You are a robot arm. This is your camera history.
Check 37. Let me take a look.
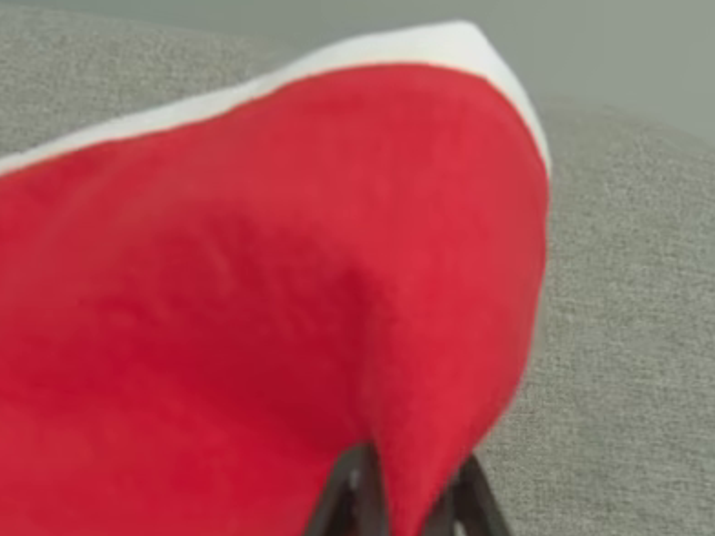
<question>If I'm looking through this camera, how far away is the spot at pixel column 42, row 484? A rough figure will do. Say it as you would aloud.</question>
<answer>Fourteen centimetres</answer>
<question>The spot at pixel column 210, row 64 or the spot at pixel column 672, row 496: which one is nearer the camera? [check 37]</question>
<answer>The spot at pixel column 672, row 496</answer>
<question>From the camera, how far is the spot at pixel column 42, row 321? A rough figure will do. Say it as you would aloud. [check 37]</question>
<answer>Fifteen centimetres</answer>
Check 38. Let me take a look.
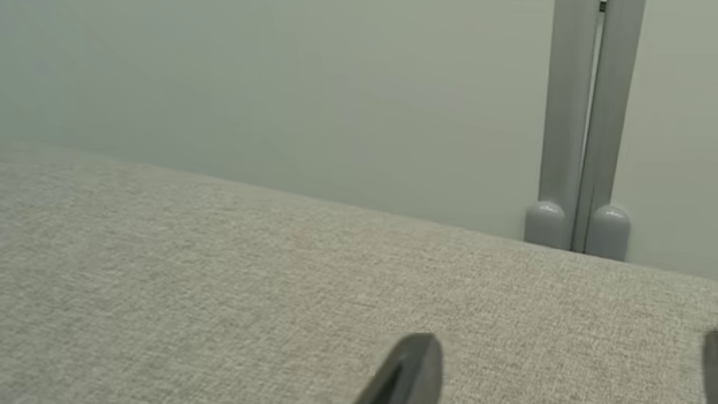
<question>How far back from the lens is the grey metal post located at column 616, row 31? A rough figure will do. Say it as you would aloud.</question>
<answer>Fifty-three centimetres</answer>
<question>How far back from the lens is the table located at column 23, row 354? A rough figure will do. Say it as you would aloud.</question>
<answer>Twenty-three centimetres</answer>
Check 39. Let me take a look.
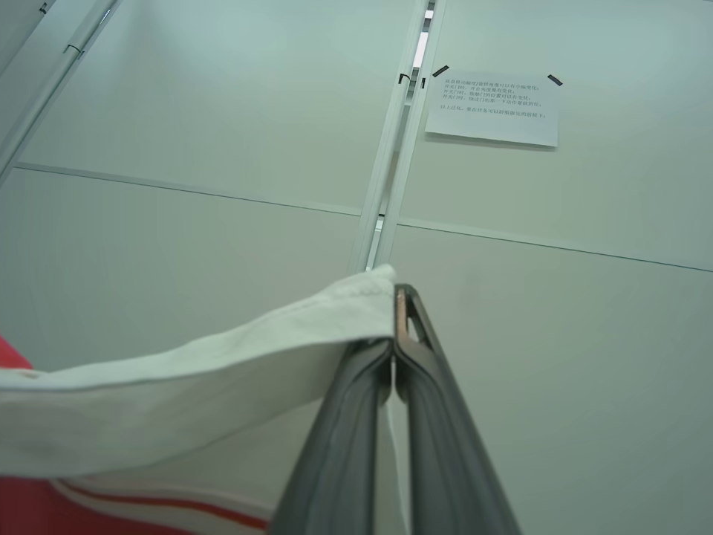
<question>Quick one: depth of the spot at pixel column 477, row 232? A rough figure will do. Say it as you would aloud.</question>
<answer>Seventy-five centimetres</answer>
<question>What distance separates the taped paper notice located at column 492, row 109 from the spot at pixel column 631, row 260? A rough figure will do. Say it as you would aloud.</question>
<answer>Forty-six centimetres</answer>
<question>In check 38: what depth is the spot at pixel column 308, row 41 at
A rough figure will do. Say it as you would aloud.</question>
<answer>Sixty-four centimetres</answer>
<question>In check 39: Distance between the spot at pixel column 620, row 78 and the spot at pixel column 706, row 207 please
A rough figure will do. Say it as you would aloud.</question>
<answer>Thirty-eight centimetres</answer>
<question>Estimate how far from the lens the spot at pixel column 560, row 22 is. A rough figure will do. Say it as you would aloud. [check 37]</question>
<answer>Sixty-four centimetres</answer>
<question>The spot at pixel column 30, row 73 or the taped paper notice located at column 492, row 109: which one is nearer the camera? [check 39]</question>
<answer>The taped paper notice located at column 492, row 109</answer>
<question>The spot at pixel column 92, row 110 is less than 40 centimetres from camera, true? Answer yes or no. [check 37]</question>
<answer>Yes</answer>
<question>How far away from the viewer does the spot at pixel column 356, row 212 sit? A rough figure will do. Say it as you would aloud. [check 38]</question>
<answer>Thirty-five centimetres</answer>
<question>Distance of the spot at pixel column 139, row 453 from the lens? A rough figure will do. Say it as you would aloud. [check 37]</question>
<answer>Fifteen centimetres</answer>
